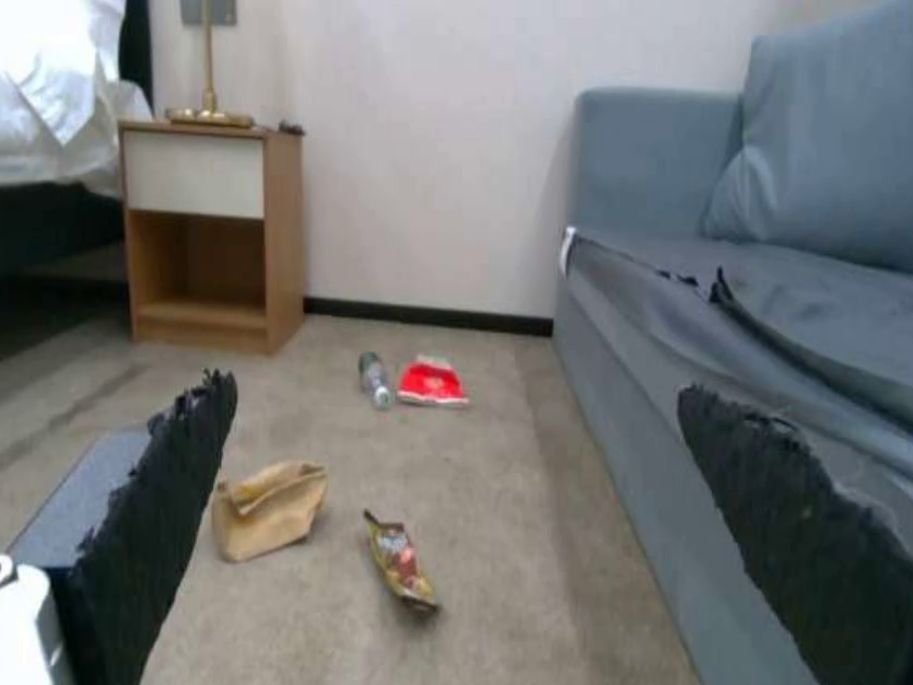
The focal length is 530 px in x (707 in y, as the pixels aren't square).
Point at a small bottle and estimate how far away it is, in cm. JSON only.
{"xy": [373, 380], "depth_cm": 123.0}
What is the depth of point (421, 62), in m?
1.62
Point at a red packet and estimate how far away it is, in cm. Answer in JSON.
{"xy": [432, 382], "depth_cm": 124.7}
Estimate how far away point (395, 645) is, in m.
0.64
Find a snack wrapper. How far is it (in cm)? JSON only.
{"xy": [398, 557], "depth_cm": 74.9}
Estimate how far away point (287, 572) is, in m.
0.73
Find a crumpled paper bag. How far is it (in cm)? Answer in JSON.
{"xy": [271, 508], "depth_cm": 78.2}
